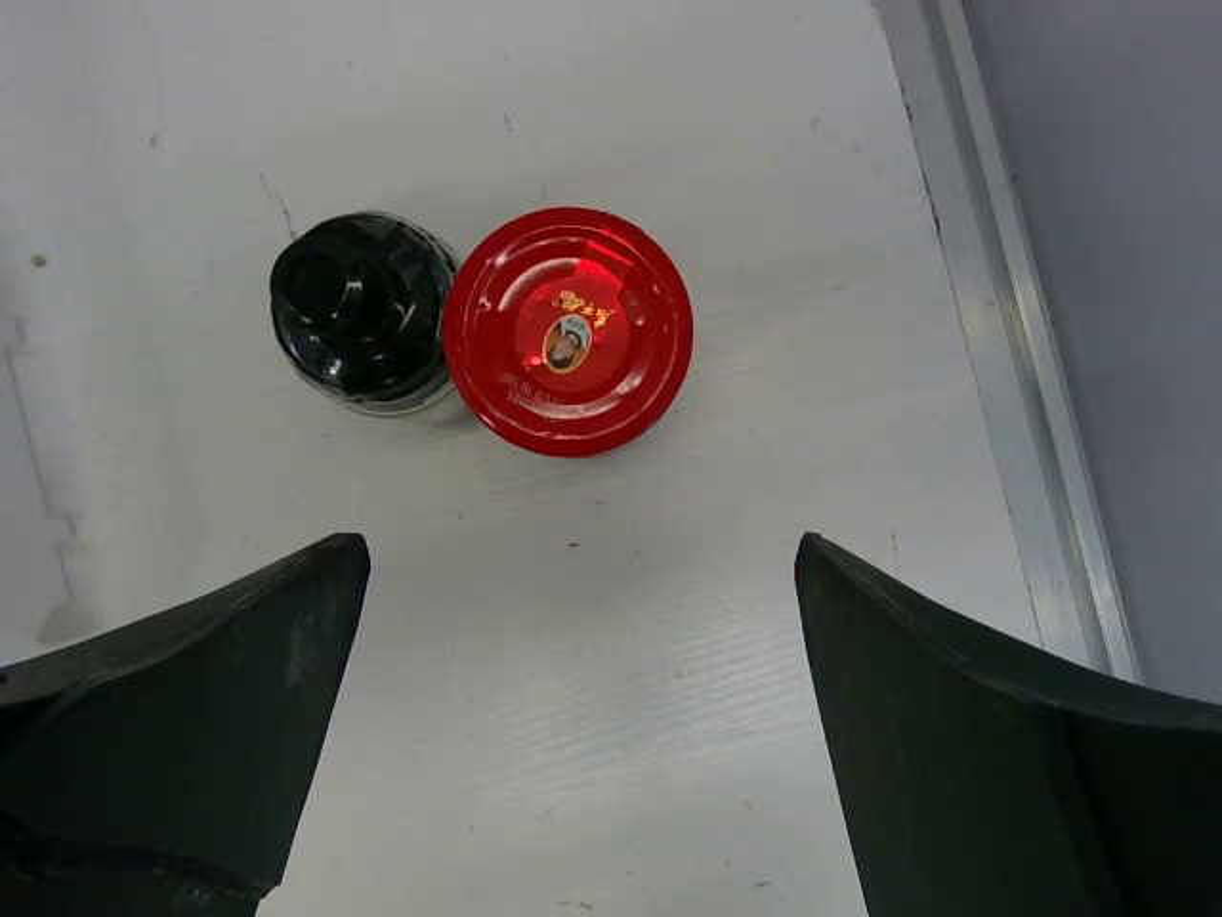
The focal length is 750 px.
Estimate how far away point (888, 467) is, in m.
0.332
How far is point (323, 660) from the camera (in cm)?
12.9
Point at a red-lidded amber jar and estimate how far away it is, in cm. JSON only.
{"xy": [569, 327], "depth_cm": 19.6}
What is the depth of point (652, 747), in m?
0.334
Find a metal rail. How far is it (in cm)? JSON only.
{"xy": [1005, 346], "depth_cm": 34.7}
